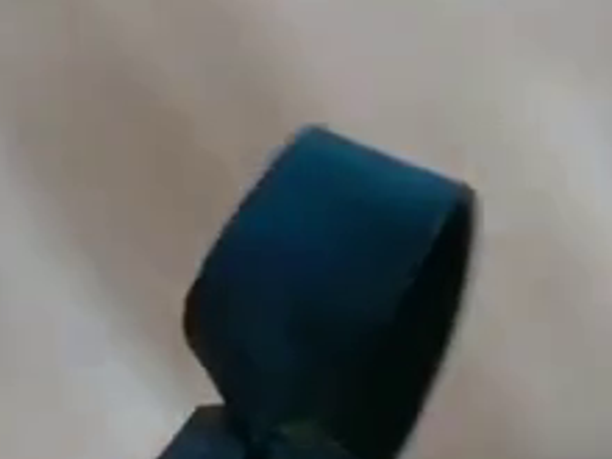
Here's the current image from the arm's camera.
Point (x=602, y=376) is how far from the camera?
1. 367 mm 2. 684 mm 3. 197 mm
3. 197 mm

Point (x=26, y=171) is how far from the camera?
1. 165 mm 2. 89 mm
1. 165 mm

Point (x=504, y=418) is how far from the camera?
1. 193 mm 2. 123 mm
1. 193 mm

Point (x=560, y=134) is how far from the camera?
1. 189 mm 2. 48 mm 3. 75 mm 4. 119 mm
1. 189 mm

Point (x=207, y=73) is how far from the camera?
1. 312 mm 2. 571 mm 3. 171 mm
3. 171 mm

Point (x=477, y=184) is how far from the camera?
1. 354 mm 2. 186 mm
2. 186 mm

